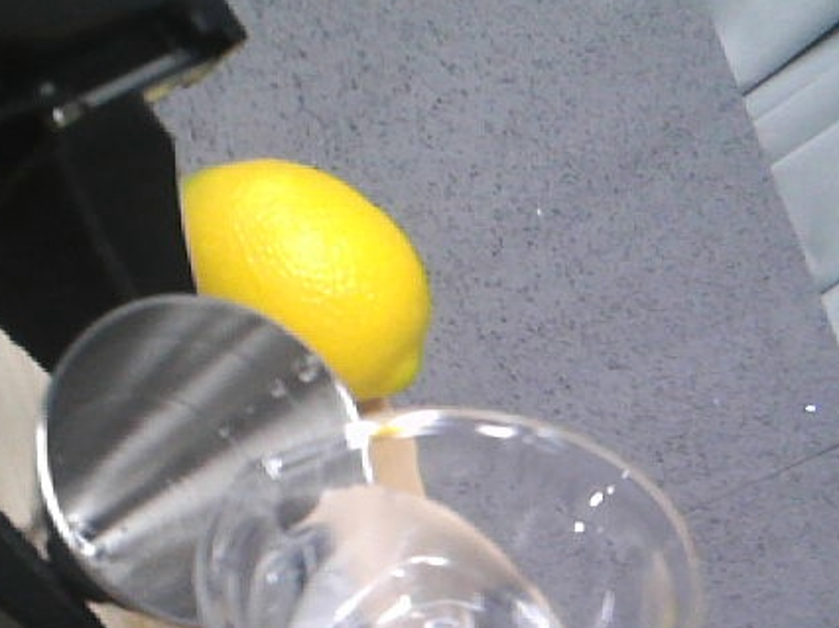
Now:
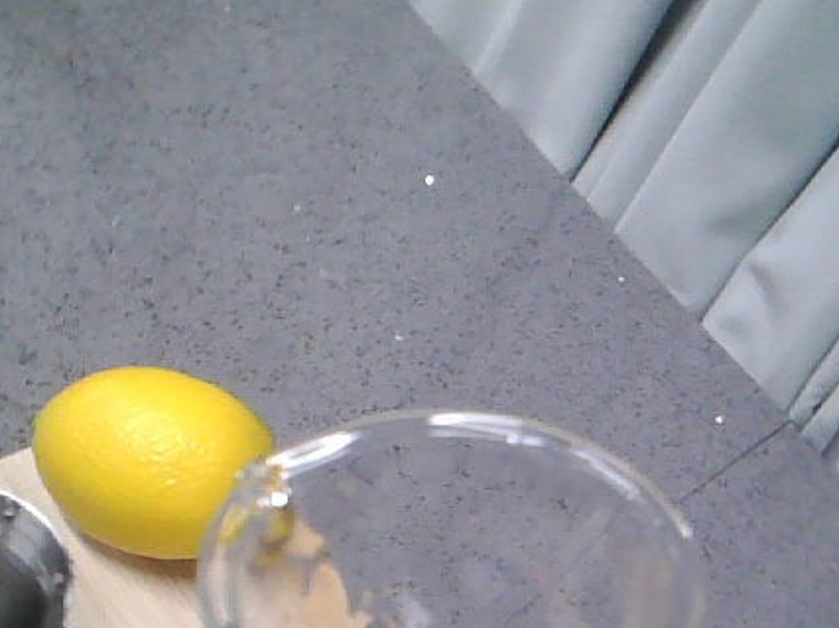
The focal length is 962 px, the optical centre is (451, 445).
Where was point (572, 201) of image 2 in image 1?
[739, 119]
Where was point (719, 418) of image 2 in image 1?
[811, 407]
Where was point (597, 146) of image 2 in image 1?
[787, 70]
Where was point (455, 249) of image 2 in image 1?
[617, 132]
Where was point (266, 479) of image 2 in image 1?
moved
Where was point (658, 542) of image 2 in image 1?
moved
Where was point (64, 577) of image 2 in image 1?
moved
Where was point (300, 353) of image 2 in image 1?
[439, 195]
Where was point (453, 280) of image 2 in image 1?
[607, 167]
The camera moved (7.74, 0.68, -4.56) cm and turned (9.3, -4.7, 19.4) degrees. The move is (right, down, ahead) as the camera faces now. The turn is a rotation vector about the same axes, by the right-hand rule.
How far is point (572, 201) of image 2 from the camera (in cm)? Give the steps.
Same point in image 1: (739, 119)
Lens distortion: small
With the camera's turn undone = (739, 119) rotated by (-9.3, 4.7, -19.4) degrees = (712, 190)
Shift in x = 712 - 572 = 140 px
Pixels from centre = 712 - 451 = 261 px
Depth = (focal length * move right - pixels from centre * move ahead) / shift = (962 * 7.74 - 261 * (-4.56)) / 140 = (7445.88 - (-1190.16)) / 140 = 8636.04 / 140 = 61.7 cm
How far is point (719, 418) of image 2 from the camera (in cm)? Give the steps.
Same point in image 1: (811, 407)
Lens distortion: small
With the camera's turn undone = (811, 407) rotated by (-9.3, 4.7, -19.4) degrees = (893, 427)
Shift in x = 893 - 719 = 174 px
Pixels from centre = 893 - 451 = 442 px
Depth = (focal length * move right - pixels from centre * move ahead) / shift = (962 * 7.74 - 442 * (-4.56)) / 174 = (7445.88 - (-2015.52)) / 174 = 9461.4 / 174 = 54.4 cm
